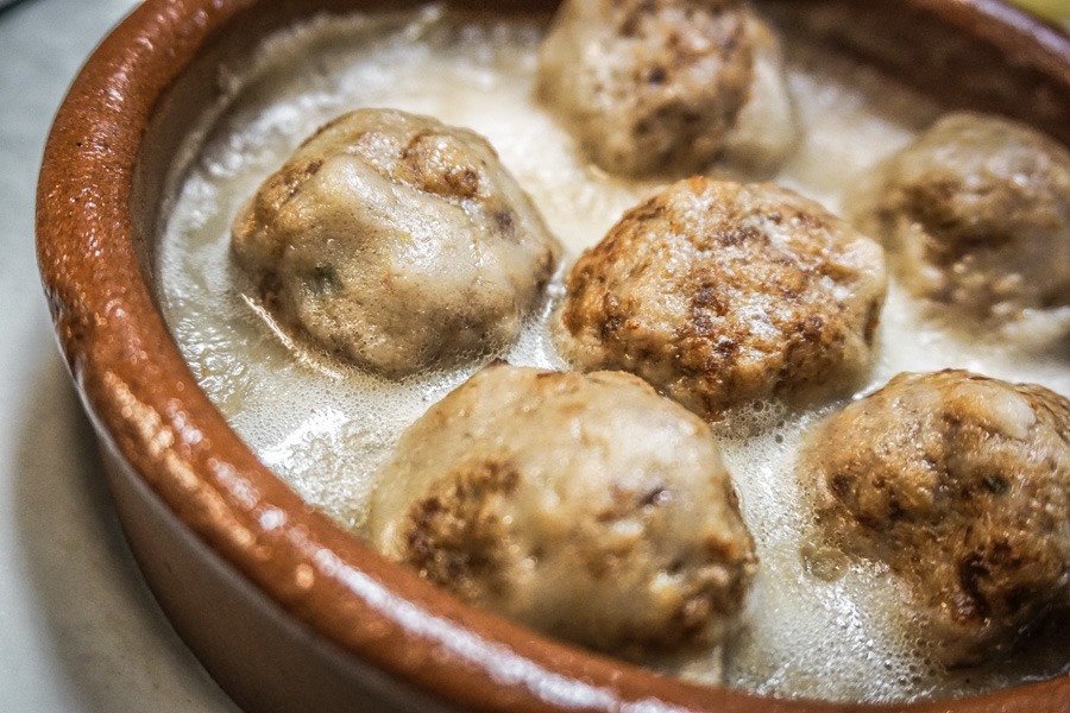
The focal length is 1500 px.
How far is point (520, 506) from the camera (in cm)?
15.8
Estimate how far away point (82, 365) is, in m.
0.16
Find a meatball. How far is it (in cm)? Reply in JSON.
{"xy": [572, 510], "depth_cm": 15.7}
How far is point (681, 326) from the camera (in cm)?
18.3
